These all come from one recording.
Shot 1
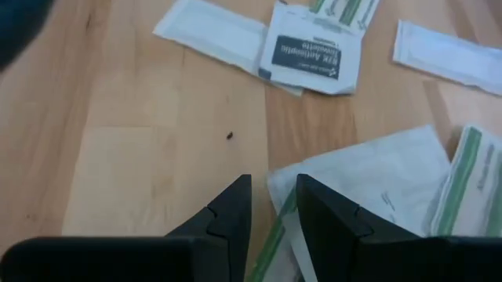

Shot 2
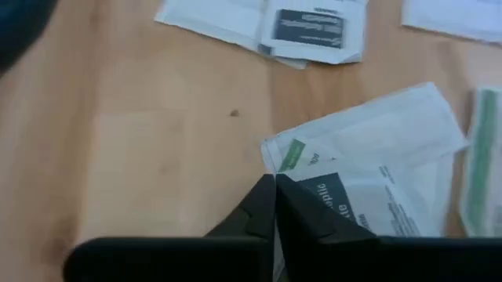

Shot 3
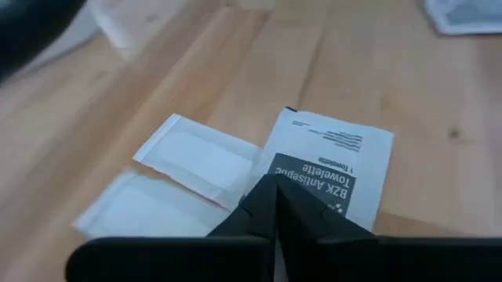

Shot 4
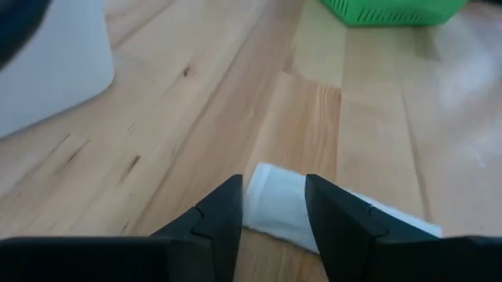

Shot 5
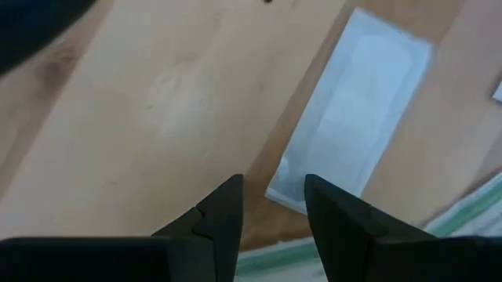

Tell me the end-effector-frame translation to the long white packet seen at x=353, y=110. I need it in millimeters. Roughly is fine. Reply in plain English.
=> Move the gripper 36 mm right, 30 mm up and 17 mm forward.
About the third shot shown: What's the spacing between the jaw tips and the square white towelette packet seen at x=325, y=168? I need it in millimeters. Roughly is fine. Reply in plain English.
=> Around 24 mm, I'd say.
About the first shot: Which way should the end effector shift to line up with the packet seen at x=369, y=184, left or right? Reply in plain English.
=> Right, judging by the image.
